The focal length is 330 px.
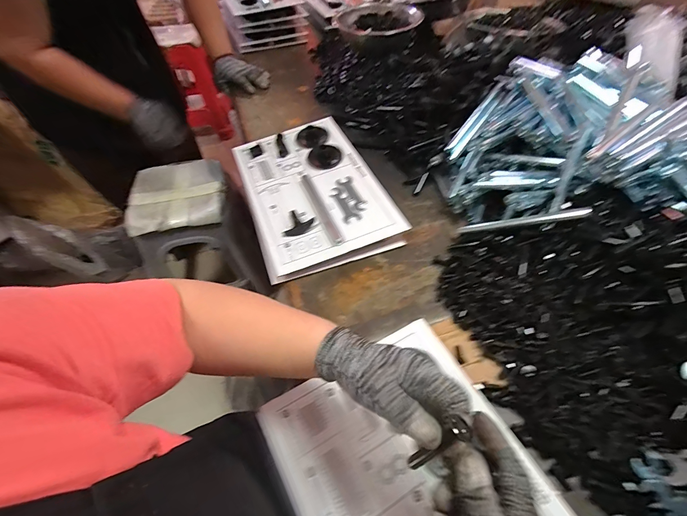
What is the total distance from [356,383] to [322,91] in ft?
2.740

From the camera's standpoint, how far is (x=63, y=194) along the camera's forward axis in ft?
5.391

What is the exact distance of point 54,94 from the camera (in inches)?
41.57

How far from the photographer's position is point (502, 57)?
0.652 meters

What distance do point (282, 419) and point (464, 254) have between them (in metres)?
0.358

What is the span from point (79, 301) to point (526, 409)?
45.7cm

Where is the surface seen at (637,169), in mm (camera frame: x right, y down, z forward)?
(387, -116, 435)

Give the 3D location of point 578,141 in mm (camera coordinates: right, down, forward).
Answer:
(345, -170, 484)

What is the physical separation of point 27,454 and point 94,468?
3.0cm

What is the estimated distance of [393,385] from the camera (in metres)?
0.245

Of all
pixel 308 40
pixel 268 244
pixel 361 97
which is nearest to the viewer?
pixel 268 244

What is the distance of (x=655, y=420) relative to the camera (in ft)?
1.174

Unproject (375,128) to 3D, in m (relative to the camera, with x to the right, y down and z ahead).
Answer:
(0.073, -0.299, 0.761)

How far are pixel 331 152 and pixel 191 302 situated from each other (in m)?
0.451

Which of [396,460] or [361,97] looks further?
[361,97]

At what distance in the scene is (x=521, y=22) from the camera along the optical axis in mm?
853

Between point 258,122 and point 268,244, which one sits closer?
point 268,244

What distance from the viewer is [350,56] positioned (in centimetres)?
86.8

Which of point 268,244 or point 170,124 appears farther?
point 170,124

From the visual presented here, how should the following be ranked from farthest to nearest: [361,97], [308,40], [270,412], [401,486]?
[308,40]
[361,97]
[270,412]
[401,486]

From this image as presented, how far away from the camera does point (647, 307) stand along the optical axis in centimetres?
39.4

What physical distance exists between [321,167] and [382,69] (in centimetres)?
35.5

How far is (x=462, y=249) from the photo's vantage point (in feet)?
1.763
